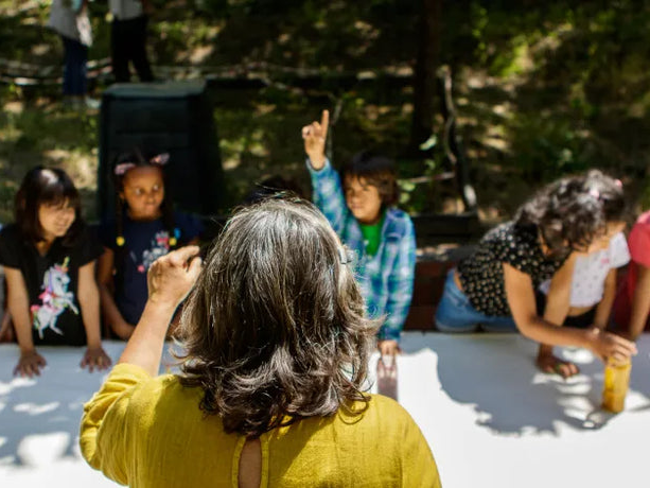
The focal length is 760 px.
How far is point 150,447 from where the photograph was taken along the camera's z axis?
1.27 metres

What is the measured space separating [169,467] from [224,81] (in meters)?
6.40

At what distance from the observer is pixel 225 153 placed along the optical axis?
21.6 feet

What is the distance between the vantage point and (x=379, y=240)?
9.59 ft

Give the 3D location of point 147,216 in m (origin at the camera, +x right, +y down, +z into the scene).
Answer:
(-0.71, -0.11, 3.02)

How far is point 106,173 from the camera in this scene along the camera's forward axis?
4595 millimetres

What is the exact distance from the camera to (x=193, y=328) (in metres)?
1.38

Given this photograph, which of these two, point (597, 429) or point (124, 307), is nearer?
point (597, 429)

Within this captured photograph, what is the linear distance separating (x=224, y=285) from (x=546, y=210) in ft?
5.49

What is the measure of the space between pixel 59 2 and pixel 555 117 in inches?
181

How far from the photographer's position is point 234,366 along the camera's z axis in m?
1.27

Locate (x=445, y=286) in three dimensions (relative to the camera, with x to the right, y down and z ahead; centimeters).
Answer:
(51, 18, 323)

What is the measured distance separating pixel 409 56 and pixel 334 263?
7.12 meters

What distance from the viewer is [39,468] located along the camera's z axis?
2.23 meters

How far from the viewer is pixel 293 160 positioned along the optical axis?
645 cm

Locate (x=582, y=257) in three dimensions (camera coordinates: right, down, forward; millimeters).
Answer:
(985, 51, 2922)

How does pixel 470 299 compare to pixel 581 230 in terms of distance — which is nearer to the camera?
pixel 581 230

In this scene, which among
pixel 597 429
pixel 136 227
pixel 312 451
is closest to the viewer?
pixel 312 451

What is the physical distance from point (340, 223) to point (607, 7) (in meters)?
6.47

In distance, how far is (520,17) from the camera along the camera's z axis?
805cm

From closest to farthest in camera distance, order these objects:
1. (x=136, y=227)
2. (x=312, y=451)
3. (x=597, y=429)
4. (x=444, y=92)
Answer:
(x=312, y=451), (x=597, y=429), (x=136, y=227), (x=444, y=92)

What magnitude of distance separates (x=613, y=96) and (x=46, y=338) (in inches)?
234
